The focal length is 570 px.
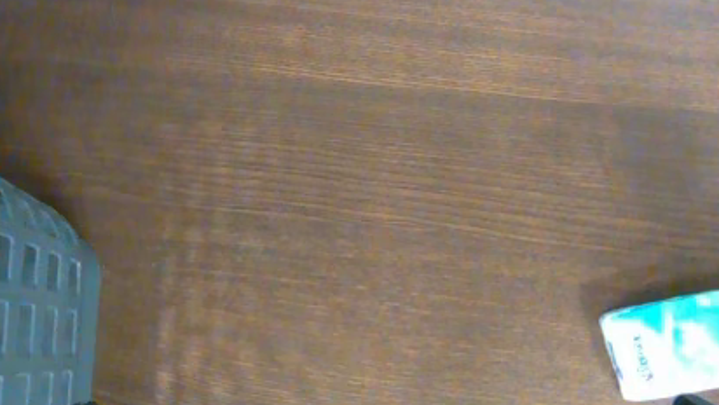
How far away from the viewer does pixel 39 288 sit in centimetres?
33.1

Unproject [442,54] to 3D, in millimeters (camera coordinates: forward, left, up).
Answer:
(425, -62, 109)

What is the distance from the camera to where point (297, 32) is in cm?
44.6

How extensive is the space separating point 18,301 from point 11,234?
0.036 meters

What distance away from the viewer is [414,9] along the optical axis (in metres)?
0.438

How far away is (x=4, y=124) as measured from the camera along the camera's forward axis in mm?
459

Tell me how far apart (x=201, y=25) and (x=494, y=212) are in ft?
0.888

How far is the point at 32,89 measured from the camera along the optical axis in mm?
464

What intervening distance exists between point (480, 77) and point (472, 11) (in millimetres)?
55

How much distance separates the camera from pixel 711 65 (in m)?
0.395

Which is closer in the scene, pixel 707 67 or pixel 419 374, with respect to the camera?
pixel 419 374

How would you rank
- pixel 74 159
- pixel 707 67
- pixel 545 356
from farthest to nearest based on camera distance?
1. pixel 74 159
2. pixel 707 67
3. pixel 545 356

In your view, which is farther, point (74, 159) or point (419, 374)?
point (74, 159)

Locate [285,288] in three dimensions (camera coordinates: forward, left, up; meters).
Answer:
(0.395, 0.051, -0.060)

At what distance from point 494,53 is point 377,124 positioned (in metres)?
0.102

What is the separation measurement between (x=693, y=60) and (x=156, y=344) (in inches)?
16.97

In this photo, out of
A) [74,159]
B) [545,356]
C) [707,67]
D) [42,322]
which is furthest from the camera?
[74,159]

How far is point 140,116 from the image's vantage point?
0.445m

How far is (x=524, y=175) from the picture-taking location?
393 millimetres

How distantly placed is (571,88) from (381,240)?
0.176 meters

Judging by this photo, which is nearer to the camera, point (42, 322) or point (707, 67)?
point (42, 322)

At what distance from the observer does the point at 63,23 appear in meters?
0.477

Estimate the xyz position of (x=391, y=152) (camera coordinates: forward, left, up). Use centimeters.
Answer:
(41.0, -2.4, 3.5)
